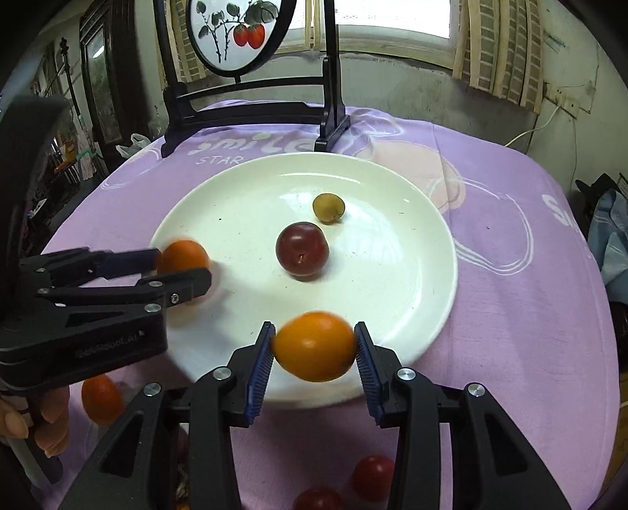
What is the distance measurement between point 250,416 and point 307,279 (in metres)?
0.131

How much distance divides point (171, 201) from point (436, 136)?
1.378ft

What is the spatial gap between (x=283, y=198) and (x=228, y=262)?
9.4 cm

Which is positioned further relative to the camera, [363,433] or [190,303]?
[190,303]

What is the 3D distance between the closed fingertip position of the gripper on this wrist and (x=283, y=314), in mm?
46

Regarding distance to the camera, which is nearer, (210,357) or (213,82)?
(210,357)

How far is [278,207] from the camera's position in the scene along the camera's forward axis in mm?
239

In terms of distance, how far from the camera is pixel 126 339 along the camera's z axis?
0.063 metres

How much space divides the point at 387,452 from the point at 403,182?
228 millimetres

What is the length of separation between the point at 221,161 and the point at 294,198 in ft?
0.513

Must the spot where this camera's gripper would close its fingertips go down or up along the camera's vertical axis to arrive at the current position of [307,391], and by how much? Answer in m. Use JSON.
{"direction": "down", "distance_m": 0.028}

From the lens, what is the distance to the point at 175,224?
203mm

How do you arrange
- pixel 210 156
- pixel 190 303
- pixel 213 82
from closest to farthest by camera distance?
pixel 190 303, pixel 210 156, pixel 213 82

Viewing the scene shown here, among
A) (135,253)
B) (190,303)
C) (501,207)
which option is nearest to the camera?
(135,253)

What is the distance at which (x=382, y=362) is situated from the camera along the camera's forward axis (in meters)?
0.084

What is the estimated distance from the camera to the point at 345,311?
167 millimetres

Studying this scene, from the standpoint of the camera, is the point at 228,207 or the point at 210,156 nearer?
the point at 228,207

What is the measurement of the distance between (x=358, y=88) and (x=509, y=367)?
998 millimetres

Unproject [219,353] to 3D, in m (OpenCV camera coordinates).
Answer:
(-0.064, 0.057, 0.145)

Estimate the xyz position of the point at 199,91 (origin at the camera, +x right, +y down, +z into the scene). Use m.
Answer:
(-0.223, -0.339, 0.334)

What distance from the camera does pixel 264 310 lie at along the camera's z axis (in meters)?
0.171

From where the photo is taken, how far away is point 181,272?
127mm

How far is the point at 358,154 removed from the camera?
1.009 feet

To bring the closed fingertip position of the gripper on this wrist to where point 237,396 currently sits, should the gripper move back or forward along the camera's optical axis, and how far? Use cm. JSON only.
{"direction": "back", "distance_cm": 6.2}

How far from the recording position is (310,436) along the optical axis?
121mm

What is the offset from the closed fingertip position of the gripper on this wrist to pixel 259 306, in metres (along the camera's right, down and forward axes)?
(-0.042, -0.008, 0.044)

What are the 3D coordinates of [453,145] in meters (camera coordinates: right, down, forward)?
(0.225, -0.198, 0.310)
